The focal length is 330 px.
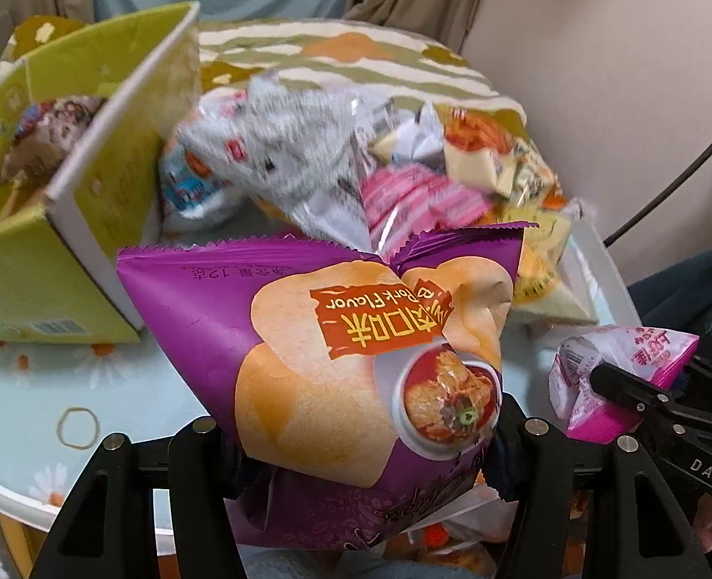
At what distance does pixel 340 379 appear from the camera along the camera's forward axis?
0.06m

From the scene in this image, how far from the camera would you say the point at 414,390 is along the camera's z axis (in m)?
0.07

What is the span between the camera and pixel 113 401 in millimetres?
163

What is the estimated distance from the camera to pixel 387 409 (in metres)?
0.06

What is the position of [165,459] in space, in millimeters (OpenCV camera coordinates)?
(-49, 44, 67)

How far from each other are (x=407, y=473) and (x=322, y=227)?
12.5 cm

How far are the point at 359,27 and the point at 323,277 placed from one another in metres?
1.18

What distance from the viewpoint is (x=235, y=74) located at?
26.12 inches

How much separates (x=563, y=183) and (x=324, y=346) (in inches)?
41.74

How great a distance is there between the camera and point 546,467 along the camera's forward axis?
0.196ft

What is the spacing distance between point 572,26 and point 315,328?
3.875 ft

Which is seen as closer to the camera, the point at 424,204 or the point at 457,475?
the point at 457,475

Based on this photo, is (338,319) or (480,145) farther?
(480,145)

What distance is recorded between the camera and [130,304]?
0.534ft

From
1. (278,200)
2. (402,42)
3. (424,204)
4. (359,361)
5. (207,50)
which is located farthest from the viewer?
(402,42)

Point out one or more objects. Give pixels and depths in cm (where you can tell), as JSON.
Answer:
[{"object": "yellow-green open box", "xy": [51, 205]}, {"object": "purple chip bag", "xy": [319, 345], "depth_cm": 6.5}]

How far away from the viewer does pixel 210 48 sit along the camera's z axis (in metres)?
0.74

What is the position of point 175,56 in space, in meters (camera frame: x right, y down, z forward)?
(-0.139, -0.172, 0.175)
